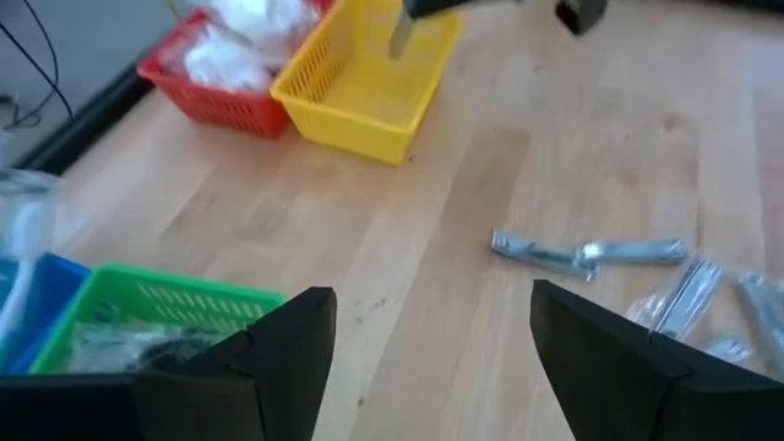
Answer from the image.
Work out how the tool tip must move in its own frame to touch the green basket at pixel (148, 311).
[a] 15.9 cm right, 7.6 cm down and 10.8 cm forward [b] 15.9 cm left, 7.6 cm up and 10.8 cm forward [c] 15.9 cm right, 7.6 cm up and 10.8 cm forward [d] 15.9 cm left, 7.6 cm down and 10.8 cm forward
d
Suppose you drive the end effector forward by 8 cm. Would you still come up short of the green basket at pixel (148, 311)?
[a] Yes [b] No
a
